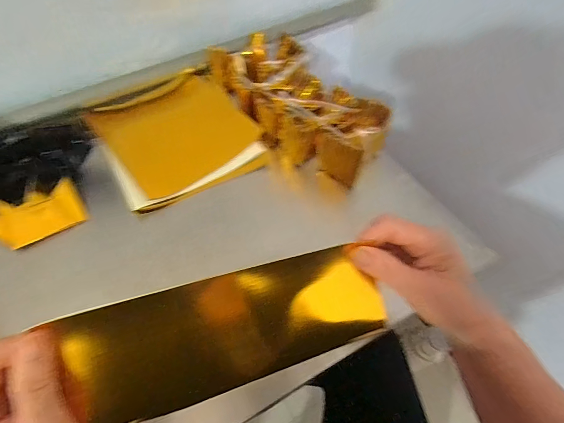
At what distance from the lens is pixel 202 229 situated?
1.487ft

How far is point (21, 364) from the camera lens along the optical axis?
7.35 inches

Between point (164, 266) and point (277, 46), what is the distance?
43.4 centimetres

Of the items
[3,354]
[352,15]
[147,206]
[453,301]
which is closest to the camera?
[3,354]

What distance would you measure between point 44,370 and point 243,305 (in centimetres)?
20.3

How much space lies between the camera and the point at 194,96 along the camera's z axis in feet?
2.144

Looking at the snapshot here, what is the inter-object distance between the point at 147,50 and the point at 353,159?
0.456 meters

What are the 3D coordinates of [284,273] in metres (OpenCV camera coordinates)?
(0.002, 0.070, 0.376)

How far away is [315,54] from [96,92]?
552mm

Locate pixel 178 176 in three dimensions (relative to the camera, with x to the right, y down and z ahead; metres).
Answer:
(-0.217, -0.074, 0.683)

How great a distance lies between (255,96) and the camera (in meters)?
0.505

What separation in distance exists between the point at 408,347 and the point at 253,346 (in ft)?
1.005

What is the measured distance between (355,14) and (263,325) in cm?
72.5

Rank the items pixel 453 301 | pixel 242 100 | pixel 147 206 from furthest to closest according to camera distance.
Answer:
pixel 242 100 → pixel 147 206 → pixel 453 301

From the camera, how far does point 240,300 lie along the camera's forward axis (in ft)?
1.214

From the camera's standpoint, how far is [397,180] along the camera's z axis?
1.612 ft

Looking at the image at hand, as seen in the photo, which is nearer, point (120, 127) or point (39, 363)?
point (39, 363)

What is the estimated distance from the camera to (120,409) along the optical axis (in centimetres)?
29.1

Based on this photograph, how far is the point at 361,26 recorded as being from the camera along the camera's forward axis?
2.518 feet

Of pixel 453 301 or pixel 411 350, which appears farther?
pixel 411 350

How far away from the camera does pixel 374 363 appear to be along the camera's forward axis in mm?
572

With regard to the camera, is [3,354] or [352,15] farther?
[352,15]

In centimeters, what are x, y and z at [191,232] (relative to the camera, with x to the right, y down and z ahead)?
(-12.5, 2.9, 45.0)
